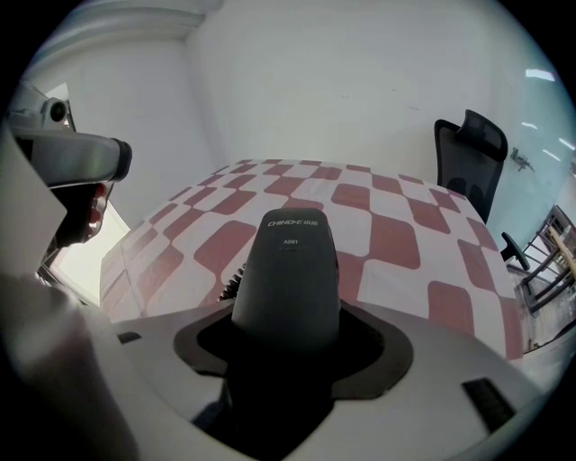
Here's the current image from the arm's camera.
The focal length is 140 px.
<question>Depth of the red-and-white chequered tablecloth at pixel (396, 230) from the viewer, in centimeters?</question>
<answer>15.7cm</answer>
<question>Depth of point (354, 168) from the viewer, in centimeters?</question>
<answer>32.3cm</answer>
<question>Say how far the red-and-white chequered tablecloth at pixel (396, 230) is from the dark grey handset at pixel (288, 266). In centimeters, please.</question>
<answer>16.7cm</answer>
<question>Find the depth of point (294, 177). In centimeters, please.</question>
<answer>30.5cm</answer>
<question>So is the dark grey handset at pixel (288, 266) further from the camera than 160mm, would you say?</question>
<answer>No</answer>
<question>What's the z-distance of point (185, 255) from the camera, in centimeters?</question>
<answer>16.6cm</answer>
